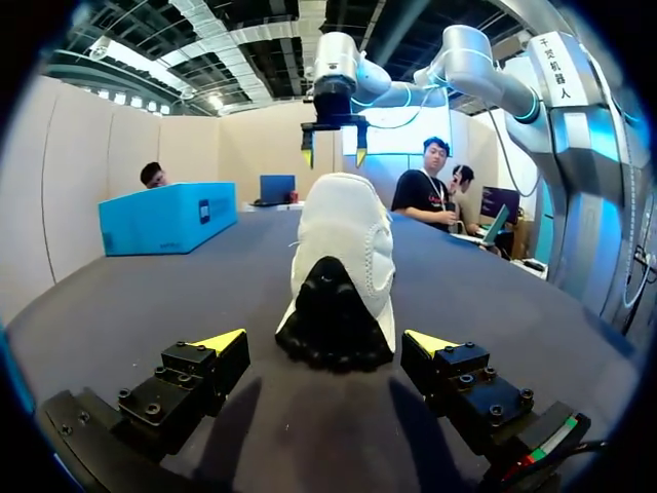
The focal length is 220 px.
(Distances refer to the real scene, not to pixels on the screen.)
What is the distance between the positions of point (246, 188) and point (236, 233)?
2.140 m

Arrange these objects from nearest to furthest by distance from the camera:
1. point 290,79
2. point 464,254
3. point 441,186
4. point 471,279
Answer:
point 471,279, point 464,254, point 441,186, point 290,79

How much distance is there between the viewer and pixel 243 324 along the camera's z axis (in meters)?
0.180

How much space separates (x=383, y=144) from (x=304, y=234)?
1971mm

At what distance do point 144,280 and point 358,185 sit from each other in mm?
336

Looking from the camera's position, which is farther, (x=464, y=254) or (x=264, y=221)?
(x=264, y=221)

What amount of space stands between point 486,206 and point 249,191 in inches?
113.05

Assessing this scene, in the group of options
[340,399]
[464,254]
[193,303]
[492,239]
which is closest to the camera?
[340,399]

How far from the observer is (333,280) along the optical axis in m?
0.111

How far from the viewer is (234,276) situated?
279mm

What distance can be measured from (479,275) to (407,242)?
19.5cm

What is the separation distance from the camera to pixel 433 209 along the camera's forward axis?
1326mm

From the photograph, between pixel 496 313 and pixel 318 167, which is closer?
pixel 496 313

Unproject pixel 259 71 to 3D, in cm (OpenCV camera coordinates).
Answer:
(-145.4, -388.3, 331.1)

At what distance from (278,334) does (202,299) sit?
12.2 centimetres

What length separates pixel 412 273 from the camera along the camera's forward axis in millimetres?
292

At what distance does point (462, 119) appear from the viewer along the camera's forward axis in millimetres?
1830

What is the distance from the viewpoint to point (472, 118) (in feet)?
6.107

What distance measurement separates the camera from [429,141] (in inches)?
49.81

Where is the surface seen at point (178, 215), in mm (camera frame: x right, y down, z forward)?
(-288, -70, 347)

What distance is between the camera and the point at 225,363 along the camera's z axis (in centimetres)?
7.5

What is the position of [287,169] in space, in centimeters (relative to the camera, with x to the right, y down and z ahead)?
(-43.4, -91.5, 229.6)

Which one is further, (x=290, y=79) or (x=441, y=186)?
(x=290, y=79)
